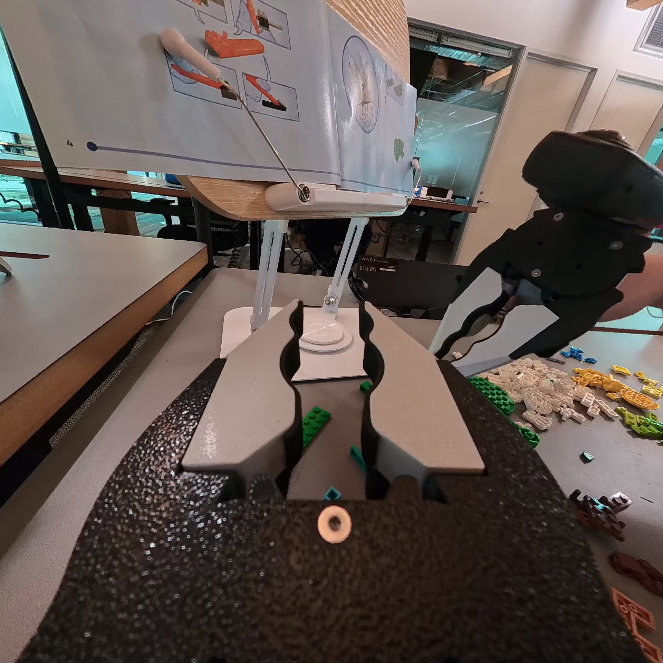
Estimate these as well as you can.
estimated depth of the spot at (498,300) - 0.221 m
sensor-to-spot at (593,491) distance - 0.206 m
larger camera distance the spot at (562,97) or the spot at (271,286) - the spot at (562,97)
the spot at (333,396) vs the spot at (509,55) nearer camera - the spot at (333,396)
camera range to the spot at (565,451) - 0.238 m
est. distance the spot at (593,491) to the spot at (271,286) - 0.305 m
